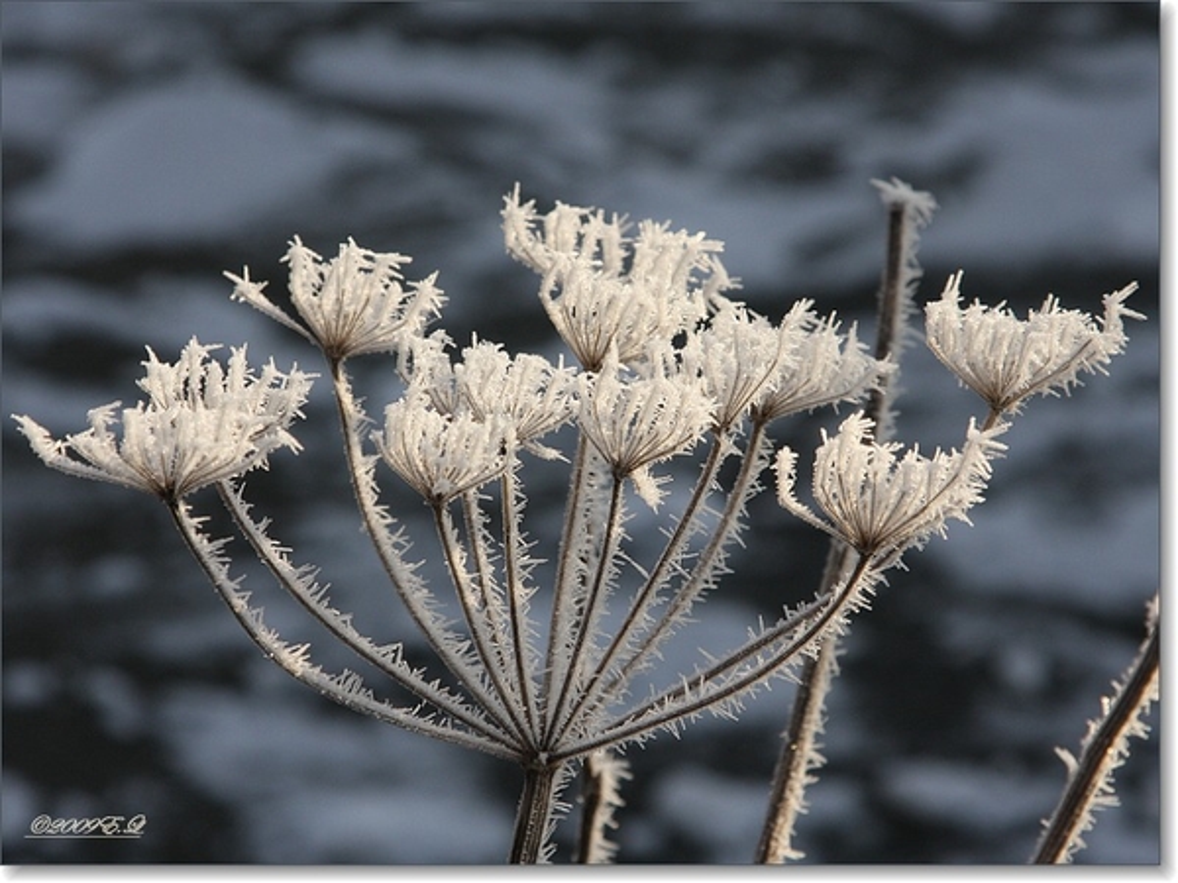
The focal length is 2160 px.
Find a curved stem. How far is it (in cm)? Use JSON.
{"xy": [393, 560], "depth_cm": 24.1}
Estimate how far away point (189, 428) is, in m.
0.222
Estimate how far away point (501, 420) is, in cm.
22.8
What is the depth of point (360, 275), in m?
0.247
